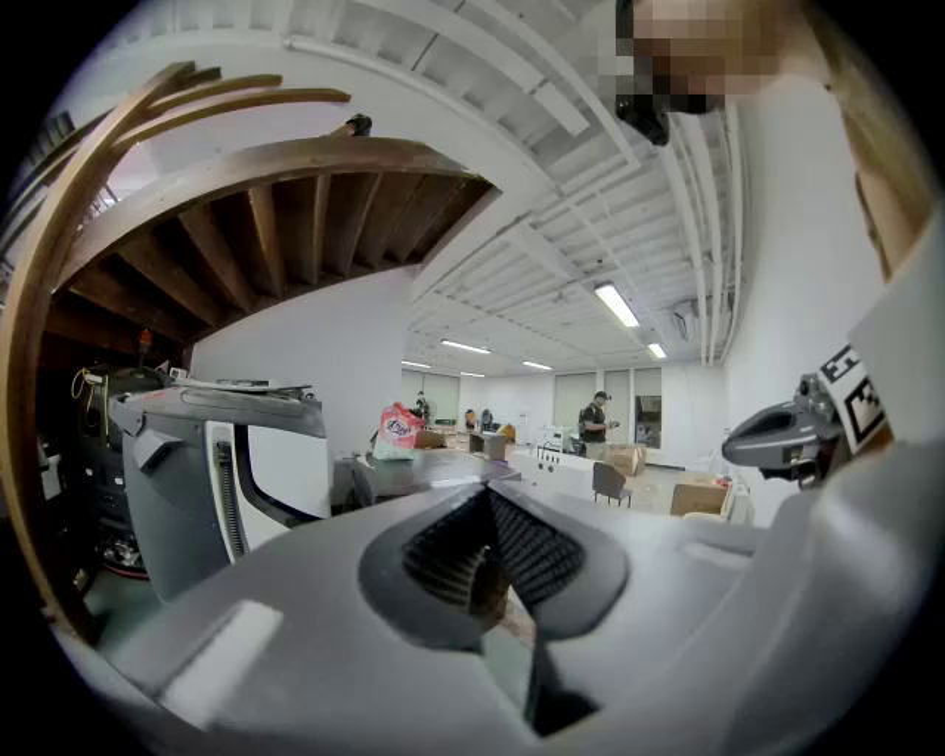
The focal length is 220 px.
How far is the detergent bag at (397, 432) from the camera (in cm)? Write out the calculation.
Actual size ≈ 16.5 cm
Endpoints: (380, 428), (416, 438)
Size in the image = √((416 - 380)² + (438 - 428)²) = 37 px
Distance from the camera = focal length · actual size / size in the image = 220 · 16.5 / 37 = 98.1 cm
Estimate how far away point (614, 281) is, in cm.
218.0
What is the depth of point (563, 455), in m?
3.503
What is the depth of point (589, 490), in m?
2.613
